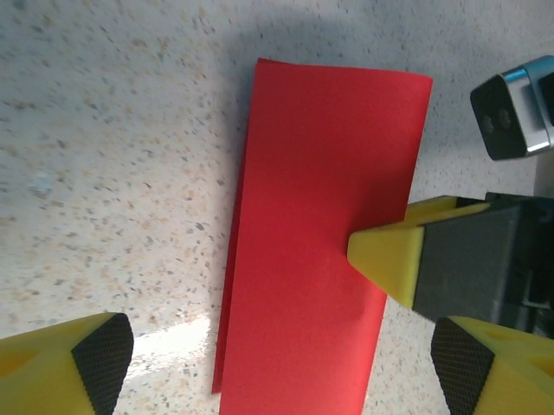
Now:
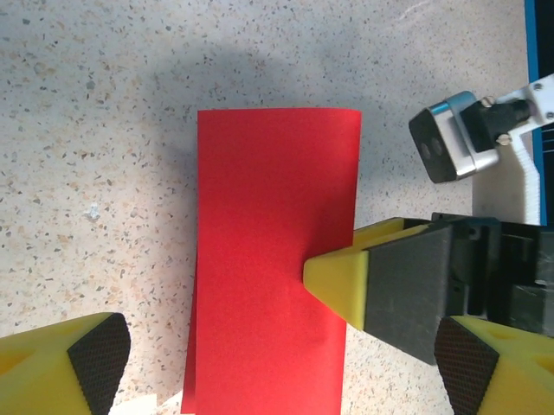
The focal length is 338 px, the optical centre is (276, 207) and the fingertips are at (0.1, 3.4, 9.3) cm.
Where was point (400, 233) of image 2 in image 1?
[457, 210]
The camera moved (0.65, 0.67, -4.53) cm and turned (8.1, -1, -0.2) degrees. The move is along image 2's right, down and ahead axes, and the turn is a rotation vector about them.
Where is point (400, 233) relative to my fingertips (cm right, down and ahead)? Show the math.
Match in image 1: (457, 210)
Lens distortion: small
With the camera's turn undone = (457, 210) rotated by (-8.1, 1, 0.2) degrees = (467, 259)
Shift in x = 467 - 400 = 67 px
Pixels from centre = 467 - 276 = 191 px
Depth = (focal length * move right - pixels from centre * move ahead) / shift = (338 * 0.65 - 191 * (-4.53)) / 67 = (219.7 - (-865.23)) / 67 = 1084.93 / 67 = 16.2 cm
Right of the camera = (x - centre x) * depth / focal length = (400 - 276) * 16.2 / 338 = 5.9 cm
Down from the camera = (y - centre y) * depth / focal length = (233 - 207) * 16.2 / 338 = 1.2 cm
From the fingertips = (right, down, depth) - fingertips = (5.9, 1.2, 16.2) - (0.1, 3.4, 9.3) = (5.8, -2.2, 6.9) cm
If I closed now, would that point be between the fingertips? no
